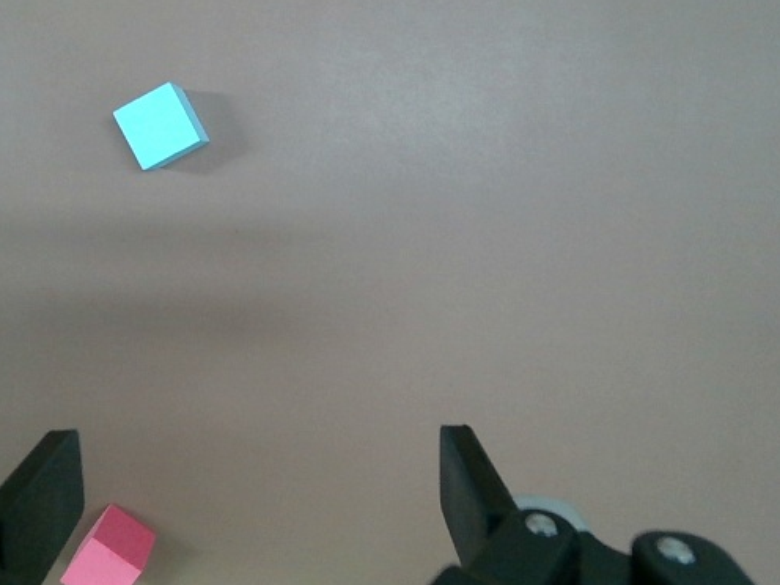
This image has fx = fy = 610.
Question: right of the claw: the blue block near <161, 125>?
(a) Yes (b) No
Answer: b

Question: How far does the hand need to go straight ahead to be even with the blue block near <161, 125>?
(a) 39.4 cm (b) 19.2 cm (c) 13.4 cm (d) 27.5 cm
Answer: a

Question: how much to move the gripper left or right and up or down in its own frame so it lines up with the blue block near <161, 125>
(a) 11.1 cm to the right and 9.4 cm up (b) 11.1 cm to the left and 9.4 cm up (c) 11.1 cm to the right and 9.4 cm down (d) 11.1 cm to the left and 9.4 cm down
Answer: b

